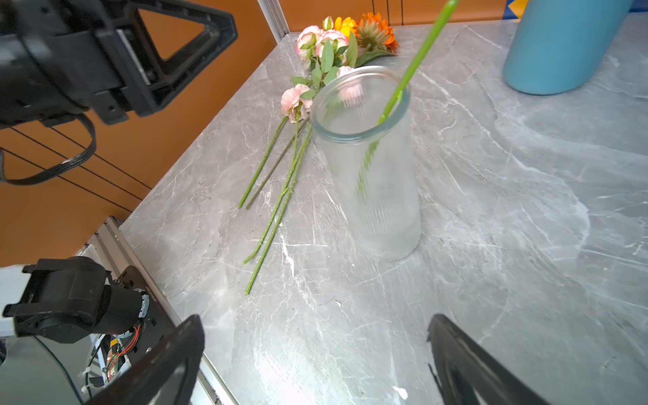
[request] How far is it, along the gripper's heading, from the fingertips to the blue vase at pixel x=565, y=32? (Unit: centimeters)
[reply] It's 24.7 centimeters.
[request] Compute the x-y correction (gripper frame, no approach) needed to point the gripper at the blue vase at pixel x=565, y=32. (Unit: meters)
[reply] To center the blue vase at pixel x=565, y=32 on the tool axis, the gripper moves 0.291 meters to the right and 0.126 meters up.
